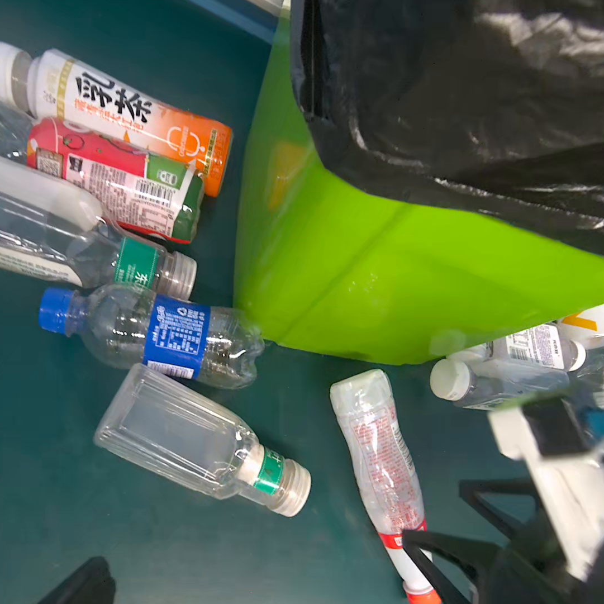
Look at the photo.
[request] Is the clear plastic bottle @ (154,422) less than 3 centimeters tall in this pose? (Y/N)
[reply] N
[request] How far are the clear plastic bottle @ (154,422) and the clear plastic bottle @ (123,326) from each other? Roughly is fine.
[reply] 7 centimeters
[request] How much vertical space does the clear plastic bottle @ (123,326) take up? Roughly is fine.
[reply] 6 centimeters
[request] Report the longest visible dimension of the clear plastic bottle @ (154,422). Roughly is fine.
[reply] 16 centimeters
